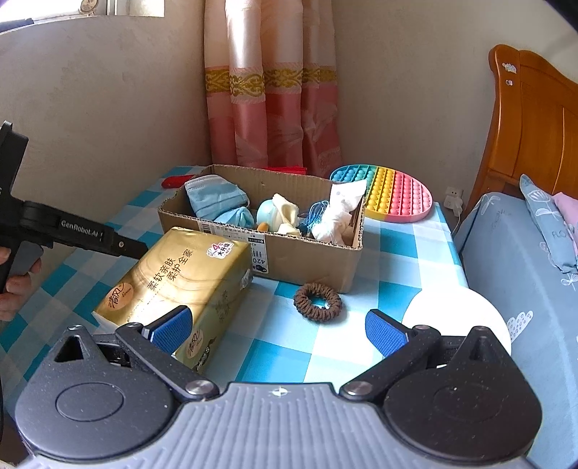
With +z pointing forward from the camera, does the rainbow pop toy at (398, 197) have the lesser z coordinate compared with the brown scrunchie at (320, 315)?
no
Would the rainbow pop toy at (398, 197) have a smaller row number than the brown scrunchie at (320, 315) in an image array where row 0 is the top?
yes
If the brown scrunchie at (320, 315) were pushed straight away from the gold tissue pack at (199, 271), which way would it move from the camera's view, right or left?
right
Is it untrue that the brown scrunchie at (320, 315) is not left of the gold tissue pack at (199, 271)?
no
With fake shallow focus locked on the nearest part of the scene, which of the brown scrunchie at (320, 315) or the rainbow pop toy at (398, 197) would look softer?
the rainbow pop toy
